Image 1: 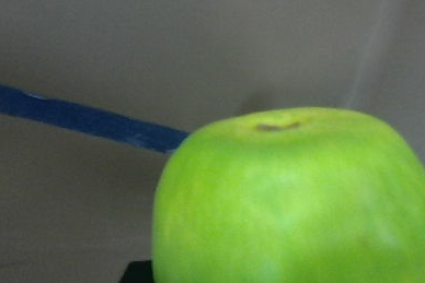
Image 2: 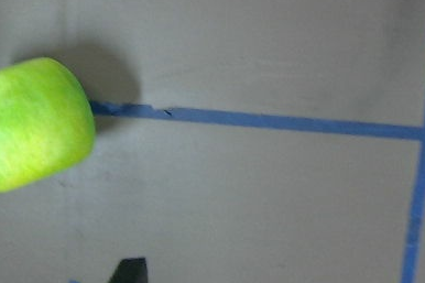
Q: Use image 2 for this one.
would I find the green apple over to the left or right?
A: left
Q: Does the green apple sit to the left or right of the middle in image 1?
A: right
